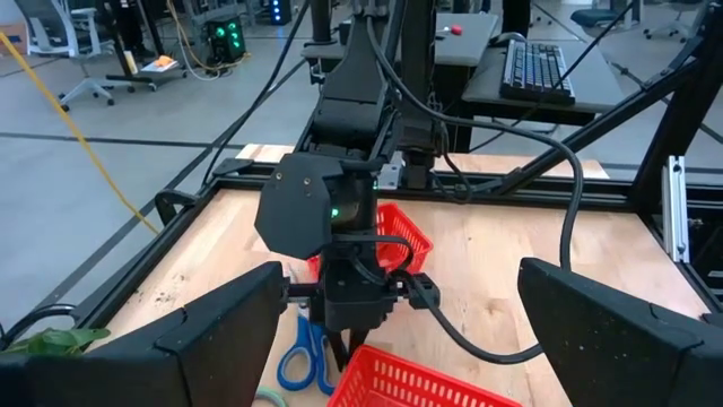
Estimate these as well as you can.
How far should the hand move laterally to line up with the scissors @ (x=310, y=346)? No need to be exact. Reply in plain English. With respect to the gripper tips, the lateral displacement of the scissors @ (x=310, y=346) is 3 in left.
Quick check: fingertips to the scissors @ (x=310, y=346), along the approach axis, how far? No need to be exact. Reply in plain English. Along the gripper's pointing direction, the scissors @ (x=310, y=346) lies ahead of the fingertips by 9 in.
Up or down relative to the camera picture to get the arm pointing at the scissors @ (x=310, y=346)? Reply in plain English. To face the scissors @ (x=310, y=346) head-on, the arm should shift in its camera frame down.
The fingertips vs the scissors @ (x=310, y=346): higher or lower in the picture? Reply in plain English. The fingertips are higher in the picture.
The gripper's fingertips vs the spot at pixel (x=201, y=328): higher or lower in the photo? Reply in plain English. The gripper's fingertips are higher in the photo.
